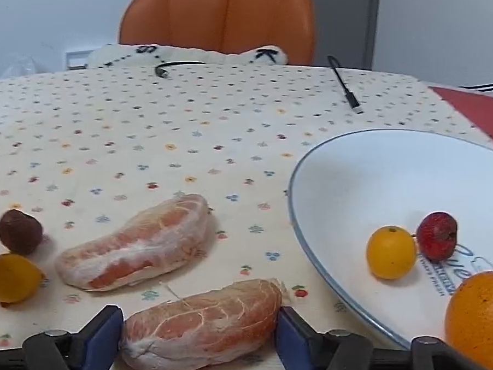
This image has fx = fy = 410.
The actual distance between the red fruit @ [438, 235] and the white bowl @ [342, 163] is close to 73 mm.
Comparing the peeled citrus segment @ [203, 335] with the dark fruit @ [19, 231], the nearer to the camera is the peeled citrus segment.
The longest measurement of the peeled citrus segment @ [203, 335] is around 56 mm.
The real-world distance between the peeled citrus segment @ [203, 335] and the dark fruit @ [19, 231] is approximately 125 mm.
The distance from the camera to the white bowl @ [342, 163] is 230 mm.
